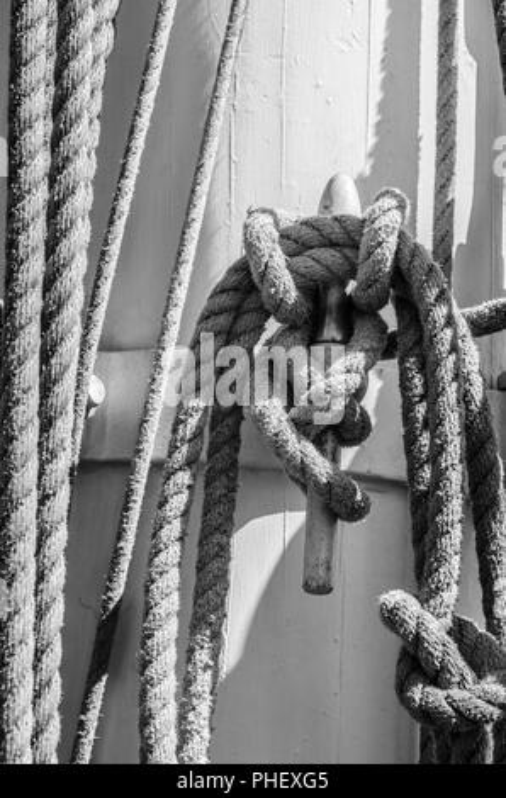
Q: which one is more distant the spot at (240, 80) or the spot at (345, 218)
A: spot at (240, 80)
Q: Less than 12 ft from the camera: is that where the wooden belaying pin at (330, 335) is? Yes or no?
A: Yes.
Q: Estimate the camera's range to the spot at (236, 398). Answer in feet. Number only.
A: 5.4
